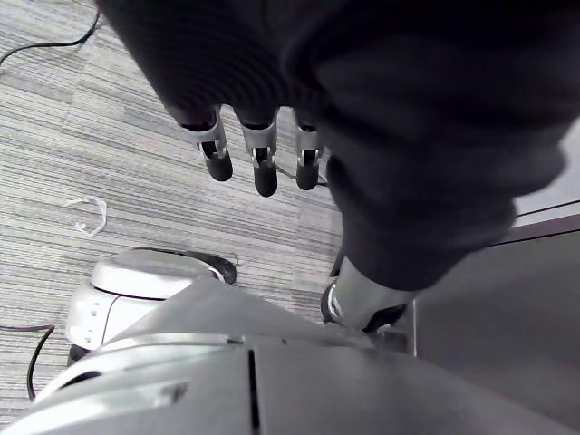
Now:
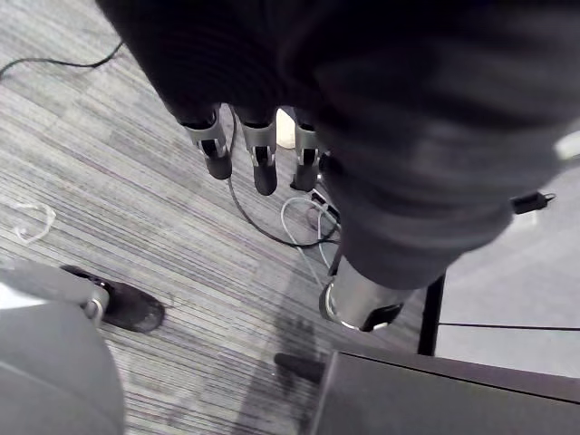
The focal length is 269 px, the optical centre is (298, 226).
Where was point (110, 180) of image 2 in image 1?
[141, 159]
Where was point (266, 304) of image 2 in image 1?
[318, 244]
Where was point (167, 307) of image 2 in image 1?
[235, 266]
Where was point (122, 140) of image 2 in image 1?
[137, 114]
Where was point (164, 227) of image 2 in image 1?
[206, 193]
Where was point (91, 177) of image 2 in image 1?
[123, 159]
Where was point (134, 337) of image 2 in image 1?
hidden
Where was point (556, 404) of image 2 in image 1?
out of view
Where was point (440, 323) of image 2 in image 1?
hidden
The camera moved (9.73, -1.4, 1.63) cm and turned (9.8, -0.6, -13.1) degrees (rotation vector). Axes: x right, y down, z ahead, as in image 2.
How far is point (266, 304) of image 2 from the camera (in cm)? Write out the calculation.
In image 1: (318, 244)
Lens distortion: small
With the camera's turn undone = (318, 244) rotated by (-9.8, 0.6, 13.1) degrees = (311, 295)
Disparity in x = 311 - 266 = 45 px
Pixels from centre = 311 - 298 = 13 px
Depth = (focal length · move right - pixels from centre · move ahead) / disparity = (269 · 9.73 - 13 · 1.63) / 45 = (2617.37 - 21.19) / 45 = 2596.18 / 45 = 57.7 cm
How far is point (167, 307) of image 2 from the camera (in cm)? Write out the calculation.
In image 1: (235, 266)
Lens distortion: small
With the camera's turn undone = (235, 266) rotated by (-9.8, 0.6, 13.1) degrees = (223, 298)
Disparity in x = 223 - 167 = 56 px
Pixels from centre = 223 - 298 = -75 px
Depth = (focal length · move right - pixels from centre · move ahead) / disparity = (269 · 9.73 - (-75) · 1.63) / 56 = (2617.37 - (-122.25)) / 56 = 2739.62 / 56 = 48.9 cm
